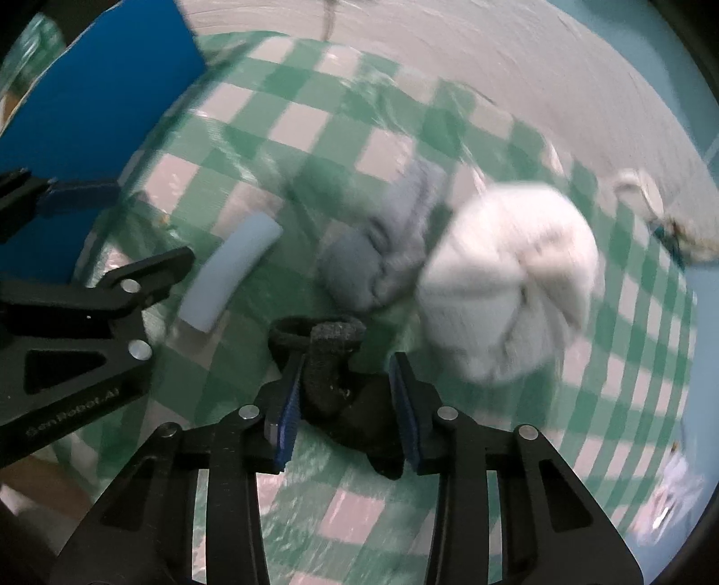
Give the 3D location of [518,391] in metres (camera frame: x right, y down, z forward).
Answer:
(0.104, 0.061, 0.138)

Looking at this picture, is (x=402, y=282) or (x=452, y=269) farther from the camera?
(x=402, y=282)

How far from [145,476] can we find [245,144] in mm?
173

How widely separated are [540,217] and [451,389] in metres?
0.099

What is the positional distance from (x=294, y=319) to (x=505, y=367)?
100 mm

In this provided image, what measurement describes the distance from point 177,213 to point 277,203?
0.062 metres

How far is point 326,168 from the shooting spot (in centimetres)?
15.0

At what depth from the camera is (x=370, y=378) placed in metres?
0.113

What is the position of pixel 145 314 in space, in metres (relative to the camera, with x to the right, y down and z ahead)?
(-0.117, 0.014, 0.129)

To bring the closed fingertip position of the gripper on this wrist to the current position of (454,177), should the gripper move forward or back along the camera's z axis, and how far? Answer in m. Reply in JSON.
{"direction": "forward", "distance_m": 0.023}

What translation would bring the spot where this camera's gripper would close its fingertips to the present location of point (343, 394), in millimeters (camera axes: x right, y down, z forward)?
(-3, 6, -21)

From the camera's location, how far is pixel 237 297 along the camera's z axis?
0.138 meters

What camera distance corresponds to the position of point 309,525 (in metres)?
0.114

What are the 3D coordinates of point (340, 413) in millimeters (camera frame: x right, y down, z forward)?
(-3, 50, 105)

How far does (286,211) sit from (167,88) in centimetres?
16.1

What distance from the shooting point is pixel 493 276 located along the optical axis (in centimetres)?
9.6

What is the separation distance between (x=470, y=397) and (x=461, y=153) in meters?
0.148

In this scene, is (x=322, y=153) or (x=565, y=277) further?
(x=322, y=153)

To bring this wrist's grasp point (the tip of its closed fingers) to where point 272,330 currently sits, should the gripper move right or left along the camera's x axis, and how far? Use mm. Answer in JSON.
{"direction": "left", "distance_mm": 36}

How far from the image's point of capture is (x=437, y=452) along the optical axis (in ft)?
0.212

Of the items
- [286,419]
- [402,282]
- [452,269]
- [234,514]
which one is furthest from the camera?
[402,282]

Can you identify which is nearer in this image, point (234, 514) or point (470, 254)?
point (234, 514)

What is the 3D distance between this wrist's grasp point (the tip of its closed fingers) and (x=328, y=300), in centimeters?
3.6

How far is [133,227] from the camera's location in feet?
0.426

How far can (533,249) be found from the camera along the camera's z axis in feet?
0.303

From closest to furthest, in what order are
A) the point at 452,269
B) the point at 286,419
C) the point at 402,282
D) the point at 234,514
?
the point at 234,514 < the point at 286,419 < the point at 452,269 < the point at 402,282

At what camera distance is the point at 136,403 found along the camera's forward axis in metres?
0.120
